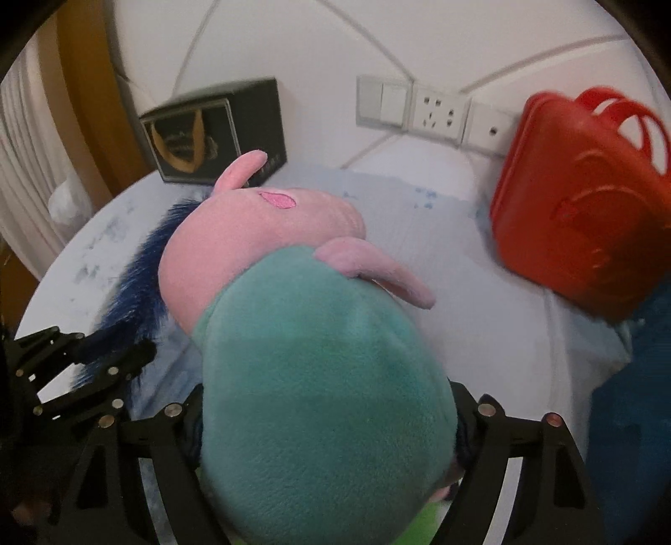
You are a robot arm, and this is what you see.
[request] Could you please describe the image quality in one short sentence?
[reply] The image is a little soft and grainy, with darkened corners.
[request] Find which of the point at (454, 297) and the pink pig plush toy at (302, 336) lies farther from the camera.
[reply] Farther: the point at (454, 297)
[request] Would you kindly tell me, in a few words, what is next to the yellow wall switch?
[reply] The switch is white; sockets are beside it.
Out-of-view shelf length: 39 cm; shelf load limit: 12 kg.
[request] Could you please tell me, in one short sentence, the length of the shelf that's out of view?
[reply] The out-of-view shelf is 39 cm long.
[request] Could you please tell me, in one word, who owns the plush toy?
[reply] Unknown
